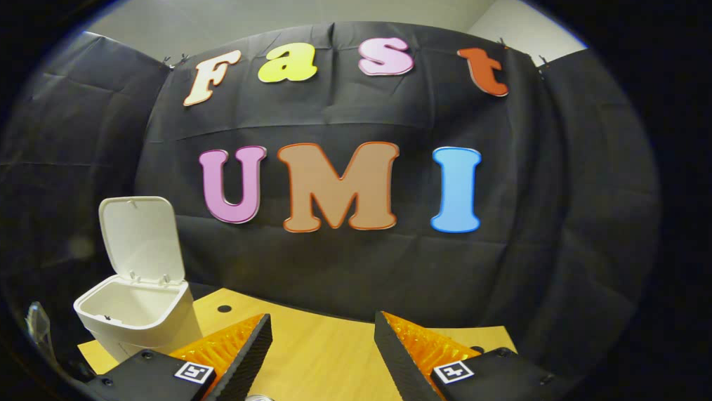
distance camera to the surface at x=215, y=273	30.2 inches
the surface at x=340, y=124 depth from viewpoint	27.8 inches
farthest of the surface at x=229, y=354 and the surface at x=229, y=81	the surface at x=229, y=81
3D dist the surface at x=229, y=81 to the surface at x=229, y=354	41.8 inches
